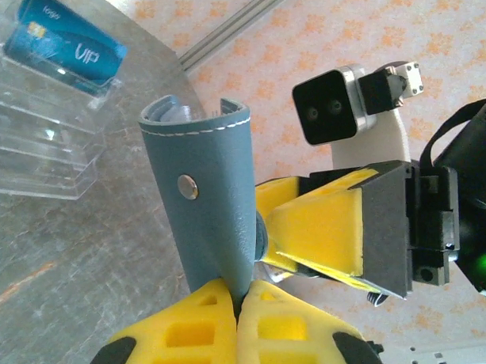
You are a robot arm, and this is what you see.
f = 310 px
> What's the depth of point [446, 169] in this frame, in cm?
15.5 cm
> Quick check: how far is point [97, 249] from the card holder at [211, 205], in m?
0.263 m
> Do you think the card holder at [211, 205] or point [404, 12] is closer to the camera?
The card holder at [211, 205]
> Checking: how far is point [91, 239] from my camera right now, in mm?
297 mm
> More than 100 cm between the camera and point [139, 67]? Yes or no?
No
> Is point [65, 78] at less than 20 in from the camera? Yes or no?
Yes
